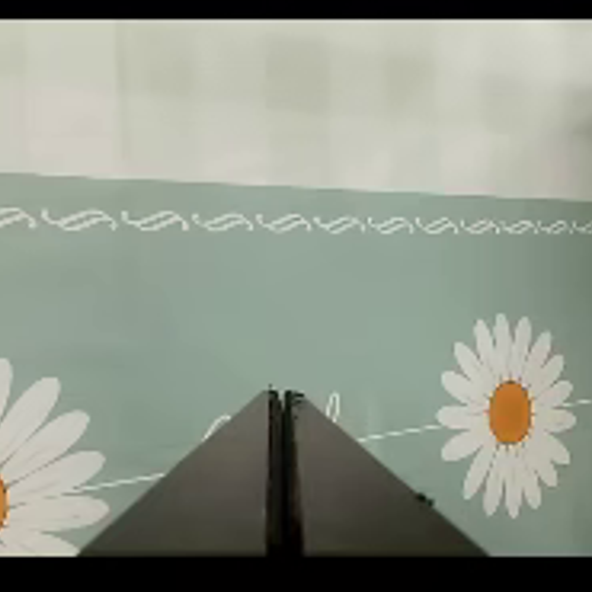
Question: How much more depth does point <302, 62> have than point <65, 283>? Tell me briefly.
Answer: Compared with point <65, 283>, point <302, 62> is farther from the lens by 0.075 m.

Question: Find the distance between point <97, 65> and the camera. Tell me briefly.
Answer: From the viewpoint of this photo, point <97, 65> is 0.344 m away.

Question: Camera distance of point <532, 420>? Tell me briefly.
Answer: Point <532, 420> lies at roughly 0.482 m from the camera.

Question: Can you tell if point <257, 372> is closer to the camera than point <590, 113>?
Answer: Yes.

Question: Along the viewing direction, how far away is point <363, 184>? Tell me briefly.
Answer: Point <363, 184> appears at a camera distance of 0.421 m.

